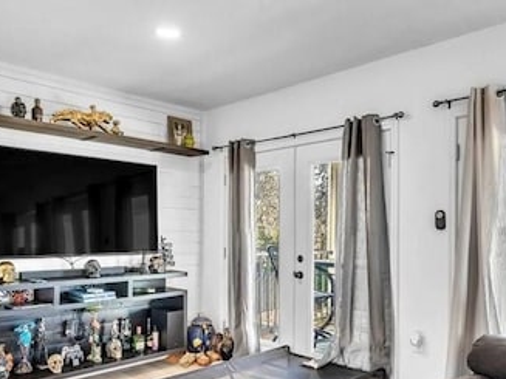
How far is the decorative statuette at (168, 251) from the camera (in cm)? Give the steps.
Endpoints: (164, 236), (170, 269)
Physical size ~ 33.9 cm
Size in pixels = sqrt((170 - 164)**2 + (269 - 236)**2) = 34 px
Focal length ~ 460 px
Distance from the camera = focal length * physical size / size in pixels = 460 * 33.9 / 34 = 458.6 cm
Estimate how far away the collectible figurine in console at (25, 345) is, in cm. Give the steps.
Endpoints: (24, 323), (24, 374)
Physical size ~ 39.8 cm
Size in pixels = 374 - 323 = 51 px
Distance from the camera = focal length * physical size / size in pixels = 460 * 39.8 / 51 = 359.0 cm
